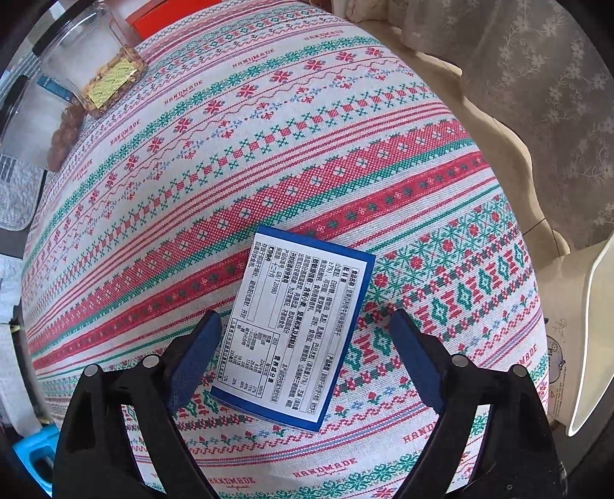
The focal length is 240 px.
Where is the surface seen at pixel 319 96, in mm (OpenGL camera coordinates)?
(9, 106, -138)

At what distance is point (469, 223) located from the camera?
115 mm

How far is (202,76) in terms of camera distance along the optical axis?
0.517 ft

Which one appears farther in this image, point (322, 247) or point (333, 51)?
point (333, 51)

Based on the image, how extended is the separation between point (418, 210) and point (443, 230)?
0.019 meters

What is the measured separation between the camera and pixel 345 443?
0.101 metres

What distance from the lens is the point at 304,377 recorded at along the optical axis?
0.094 metres

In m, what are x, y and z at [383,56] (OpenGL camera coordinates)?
(0.064, 0.164, -0.142)

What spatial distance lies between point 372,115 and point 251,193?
0.092 m

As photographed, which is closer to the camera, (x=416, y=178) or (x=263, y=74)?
(x=416, y=178)

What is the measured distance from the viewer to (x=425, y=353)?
0.238 ft

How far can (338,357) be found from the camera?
3.70 inches

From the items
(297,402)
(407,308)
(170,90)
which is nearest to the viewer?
(297,402)

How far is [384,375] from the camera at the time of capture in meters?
0.107

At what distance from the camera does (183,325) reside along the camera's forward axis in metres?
0.123

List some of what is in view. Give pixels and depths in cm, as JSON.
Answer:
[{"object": "blue-edged packet", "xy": [296, 326], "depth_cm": 9.9}]

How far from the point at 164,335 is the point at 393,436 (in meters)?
0.151

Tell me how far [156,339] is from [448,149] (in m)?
0.225
